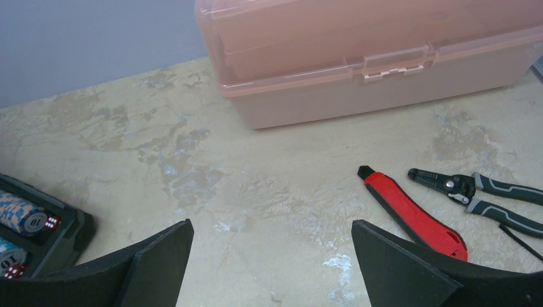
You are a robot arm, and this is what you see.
<question>Find the depth of the red utility knife at (412,212).</question>
<answer>330 mm or so.</answer>
<question>Where along the depth axis is pixel (132,123), counting from the camera?</question>
<answer>Approximately 499 mm.</answer>
<question>From the camera, how far is pixel (150,162)?</question>
<answer>Somewhere near 453 mm.</answer>
<question>How far is pixel (150,151) from where the picture was taken?</question>
<answer>I'd estimate 463 mm.</answer>
<question>Tell me how far into the scene pixel (190,86) sits, measured from the camera.</question>
<answer>I'd say 519 mm.</answer>
